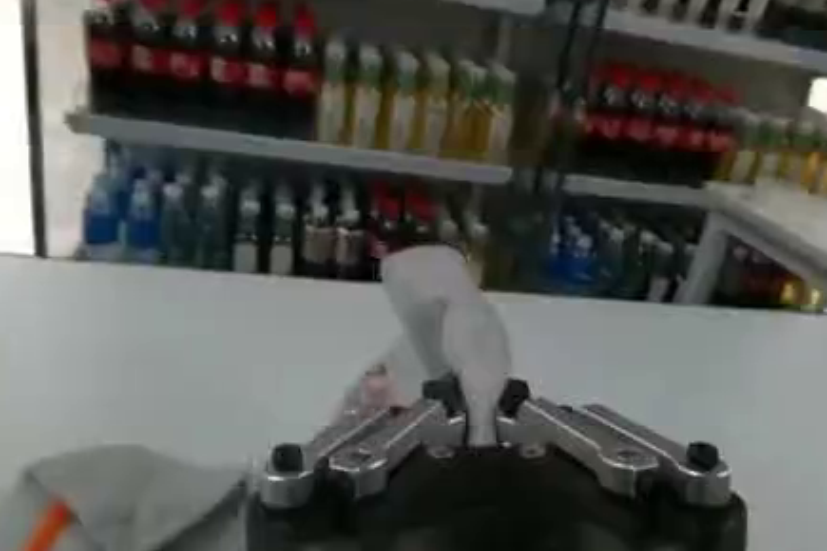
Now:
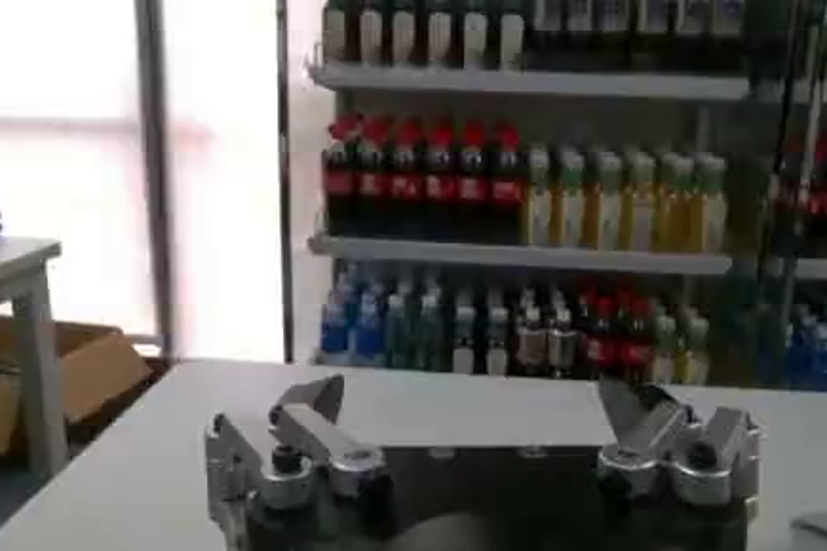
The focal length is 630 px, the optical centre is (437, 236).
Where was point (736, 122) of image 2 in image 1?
[530, 38]
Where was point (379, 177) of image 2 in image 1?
[154, 51]
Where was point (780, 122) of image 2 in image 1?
[566, 43]
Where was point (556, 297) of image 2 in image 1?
[345, 196]
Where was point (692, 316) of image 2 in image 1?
[475, 221]
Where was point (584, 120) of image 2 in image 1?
[386, 16]
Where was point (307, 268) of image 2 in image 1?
[65, 147]
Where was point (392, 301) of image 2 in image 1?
[169, 191]
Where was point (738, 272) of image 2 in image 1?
[517, 183]
